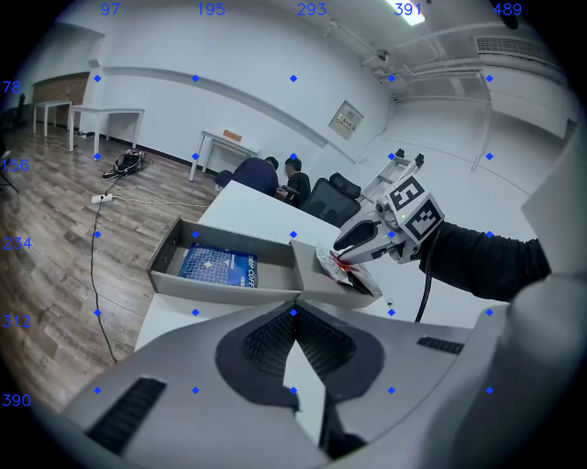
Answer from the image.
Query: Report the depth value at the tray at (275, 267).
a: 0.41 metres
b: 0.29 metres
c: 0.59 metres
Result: b
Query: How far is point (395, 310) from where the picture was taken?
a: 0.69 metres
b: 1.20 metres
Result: b
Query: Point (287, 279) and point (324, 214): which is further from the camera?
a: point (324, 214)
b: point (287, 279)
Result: a
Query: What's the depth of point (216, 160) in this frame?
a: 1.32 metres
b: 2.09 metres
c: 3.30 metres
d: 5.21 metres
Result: b
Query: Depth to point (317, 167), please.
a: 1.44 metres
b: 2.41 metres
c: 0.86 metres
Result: b
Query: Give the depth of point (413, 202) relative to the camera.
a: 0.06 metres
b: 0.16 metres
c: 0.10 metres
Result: b
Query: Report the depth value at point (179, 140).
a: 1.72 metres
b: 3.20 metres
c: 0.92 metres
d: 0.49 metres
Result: a
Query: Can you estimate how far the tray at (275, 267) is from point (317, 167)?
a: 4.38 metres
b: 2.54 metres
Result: b
